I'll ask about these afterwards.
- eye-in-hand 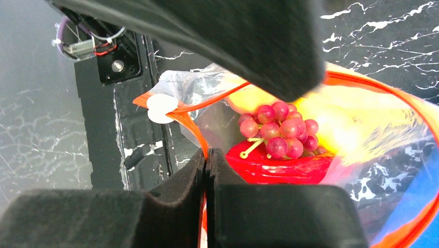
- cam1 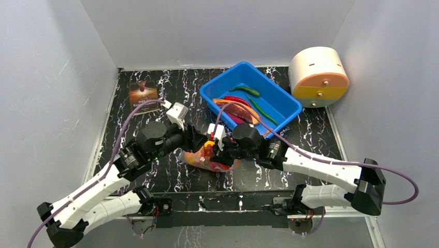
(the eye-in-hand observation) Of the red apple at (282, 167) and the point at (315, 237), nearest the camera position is the point at (315, 237).
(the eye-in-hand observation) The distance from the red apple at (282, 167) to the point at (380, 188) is 0.190 m.
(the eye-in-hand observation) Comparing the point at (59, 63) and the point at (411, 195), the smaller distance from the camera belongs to the point at (411, 195).
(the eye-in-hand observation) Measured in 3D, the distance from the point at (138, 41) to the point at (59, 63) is 0.142 m.
